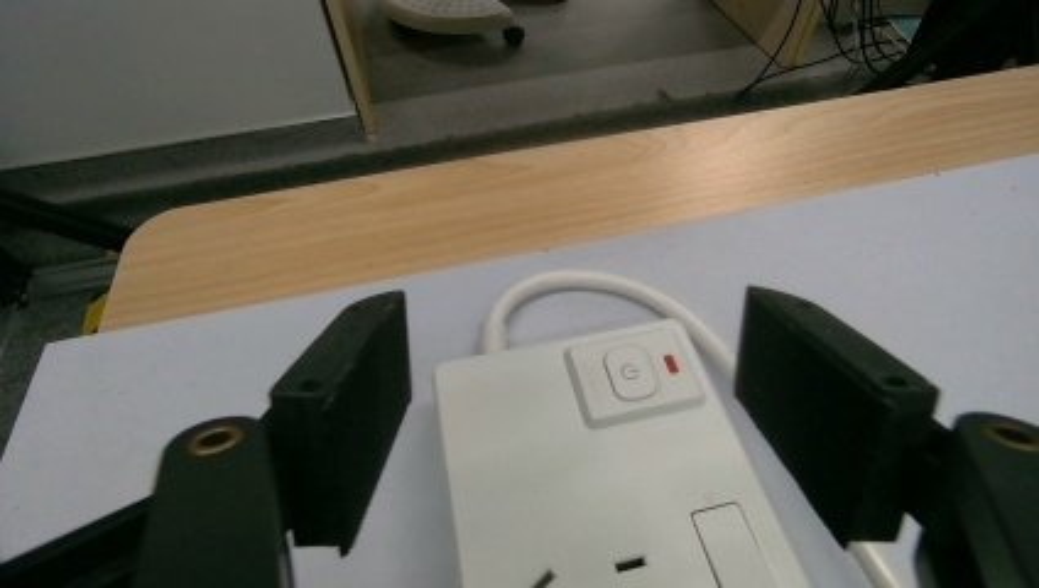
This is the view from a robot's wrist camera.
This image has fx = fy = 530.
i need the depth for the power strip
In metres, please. 0.146
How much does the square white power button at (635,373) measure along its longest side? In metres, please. 0.040
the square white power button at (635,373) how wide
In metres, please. 0.027
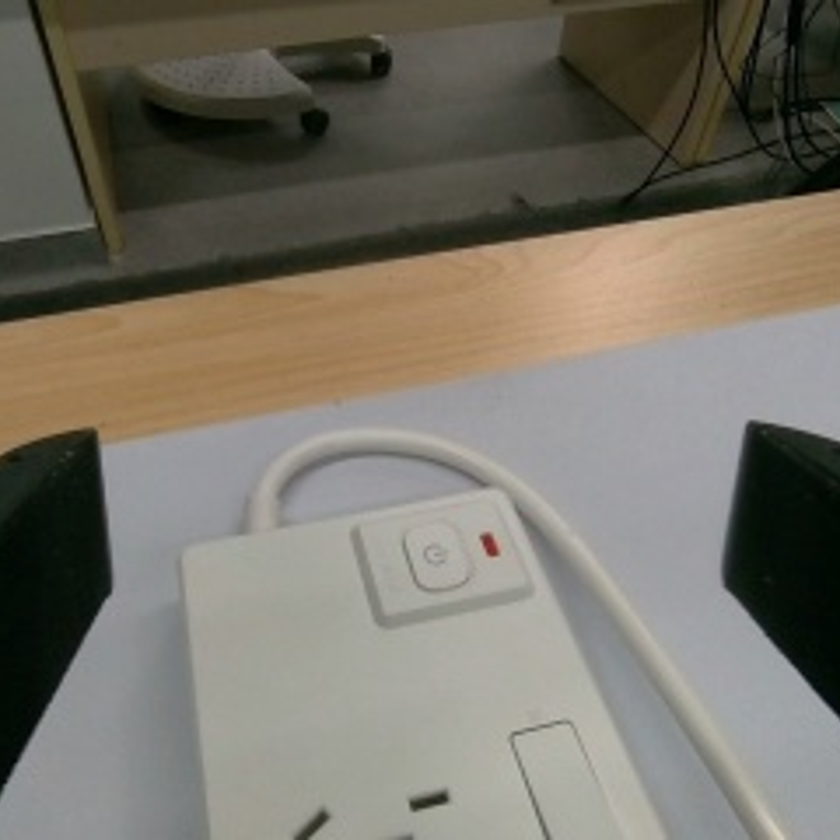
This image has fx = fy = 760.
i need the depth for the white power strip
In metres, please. 0.159
